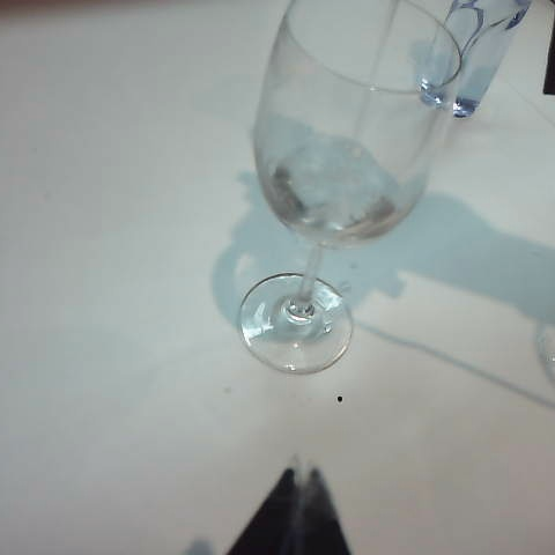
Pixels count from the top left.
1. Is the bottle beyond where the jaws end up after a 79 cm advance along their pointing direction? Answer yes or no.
No.
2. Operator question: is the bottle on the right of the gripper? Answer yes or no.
Yes.
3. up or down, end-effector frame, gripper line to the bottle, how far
5.1 cm up.
